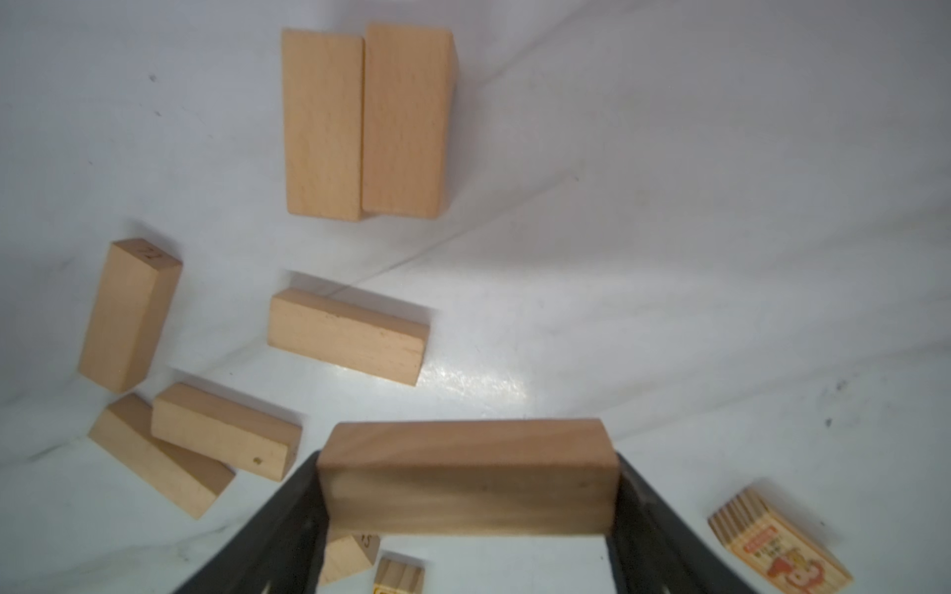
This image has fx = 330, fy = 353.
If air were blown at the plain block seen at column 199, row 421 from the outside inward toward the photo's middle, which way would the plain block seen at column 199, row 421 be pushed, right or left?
Right.
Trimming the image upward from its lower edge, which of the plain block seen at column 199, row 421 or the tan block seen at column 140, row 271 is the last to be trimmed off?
The tan block.
